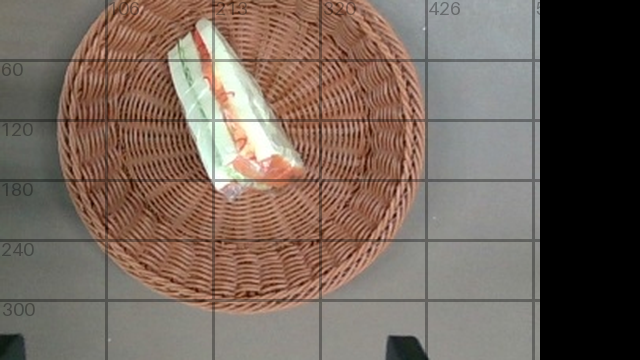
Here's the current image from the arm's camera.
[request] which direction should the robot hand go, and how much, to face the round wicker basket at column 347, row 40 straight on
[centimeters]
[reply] right: 8.8cm; up: 8.5cm
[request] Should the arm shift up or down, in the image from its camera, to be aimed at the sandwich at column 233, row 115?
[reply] up
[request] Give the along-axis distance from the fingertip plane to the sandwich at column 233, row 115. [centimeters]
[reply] 27.8cm
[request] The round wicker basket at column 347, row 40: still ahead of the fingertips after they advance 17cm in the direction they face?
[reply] yes
